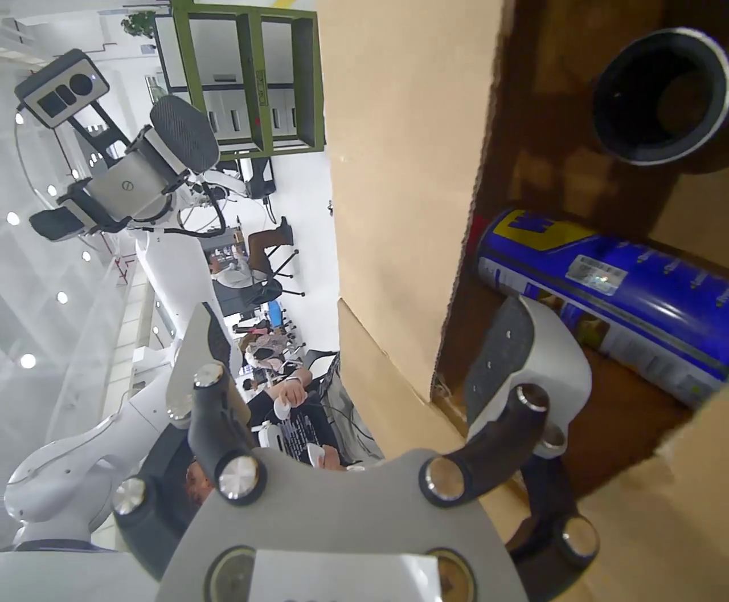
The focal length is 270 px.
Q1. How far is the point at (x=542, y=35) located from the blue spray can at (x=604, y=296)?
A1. Roughly 17.8 centimeters.

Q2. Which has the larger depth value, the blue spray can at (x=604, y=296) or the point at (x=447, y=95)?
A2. The blue spray can at (x=604, y=296).

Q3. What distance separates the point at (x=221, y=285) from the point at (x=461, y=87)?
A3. Roughly 377.5 centimeters.

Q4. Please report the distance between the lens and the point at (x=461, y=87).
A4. Roughly 7.0 centimeters.

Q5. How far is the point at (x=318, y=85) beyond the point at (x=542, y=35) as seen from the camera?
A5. Roughly 123.4 centimeters.

